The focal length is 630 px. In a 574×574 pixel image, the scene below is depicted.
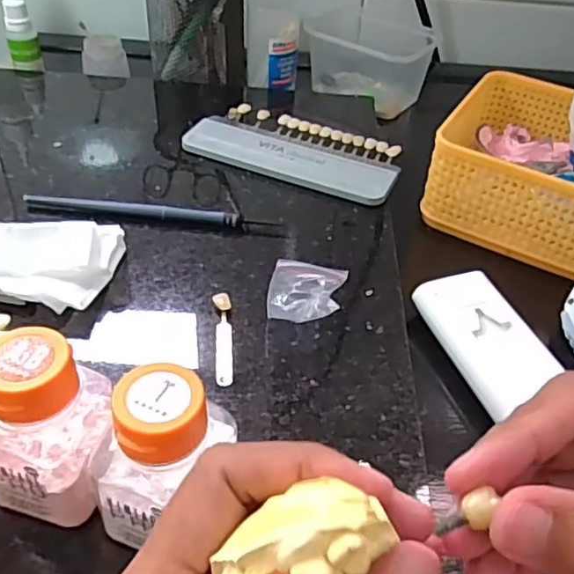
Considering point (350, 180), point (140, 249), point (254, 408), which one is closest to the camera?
point (254, 408)

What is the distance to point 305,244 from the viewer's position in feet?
1.218

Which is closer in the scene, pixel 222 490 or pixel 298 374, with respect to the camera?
pixel 222 490

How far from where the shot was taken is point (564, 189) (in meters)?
0.361

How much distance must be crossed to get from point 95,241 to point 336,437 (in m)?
0.156

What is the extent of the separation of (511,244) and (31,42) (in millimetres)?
424

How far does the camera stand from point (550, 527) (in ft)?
0.497

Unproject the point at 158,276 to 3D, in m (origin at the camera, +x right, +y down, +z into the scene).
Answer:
(-0.070, -0.006, 0.345)

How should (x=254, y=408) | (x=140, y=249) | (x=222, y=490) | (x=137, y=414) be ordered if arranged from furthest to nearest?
(x=140, y=249)
(x=254, y=408)
(x=137, y=414)
(x=222, y=490)

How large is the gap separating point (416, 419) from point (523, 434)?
0.123m

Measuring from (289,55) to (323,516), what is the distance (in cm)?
45.3

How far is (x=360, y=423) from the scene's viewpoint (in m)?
0.281

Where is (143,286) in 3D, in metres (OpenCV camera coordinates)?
(-0.077, 0.000, 0.337)

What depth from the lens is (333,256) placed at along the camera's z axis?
36.3 cm

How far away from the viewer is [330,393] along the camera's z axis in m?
0.293

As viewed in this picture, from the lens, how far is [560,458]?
187 mm

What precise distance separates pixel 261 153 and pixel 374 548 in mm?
330

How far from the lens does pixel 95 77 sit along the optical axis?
1.776 ft

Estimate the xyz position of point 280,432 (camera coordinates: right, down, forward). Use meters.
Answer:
(-0.003, 0.064, 0.275)

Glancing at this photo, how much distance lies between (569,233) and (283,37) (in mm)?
280

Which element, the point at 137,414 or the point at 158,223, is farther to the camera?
the point at 158,223

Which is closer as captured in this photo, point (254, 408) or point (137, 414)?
point (137, 414)

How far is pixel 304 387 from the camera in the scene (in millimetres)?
294
